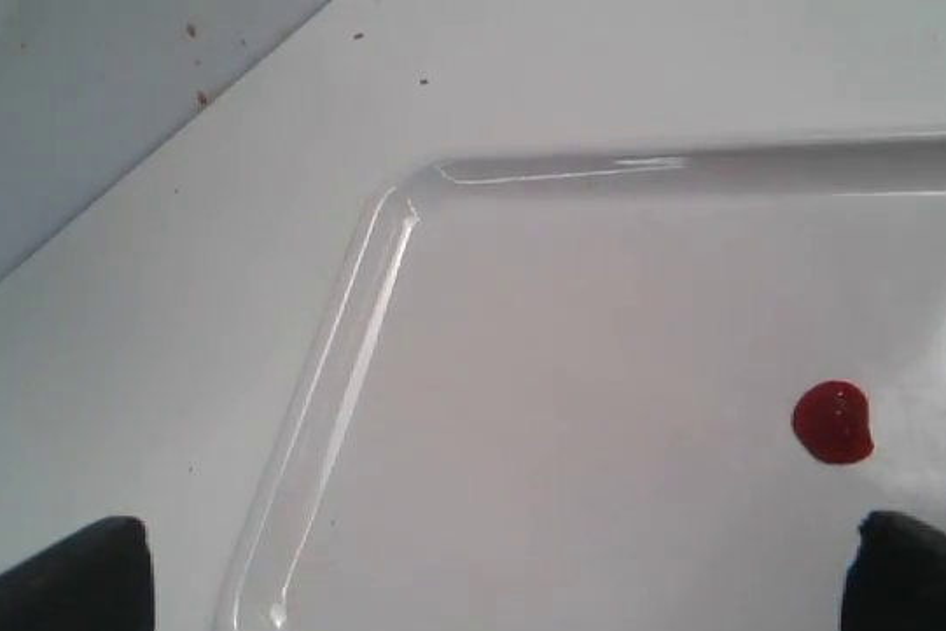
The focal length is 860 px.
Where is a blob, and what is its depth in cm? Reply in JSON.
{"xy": [833, 425], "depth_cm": 22.9}
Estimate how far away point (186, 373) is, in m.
0.31
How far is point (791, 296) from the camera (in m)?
0.25
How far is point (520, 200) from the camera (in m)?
0.30
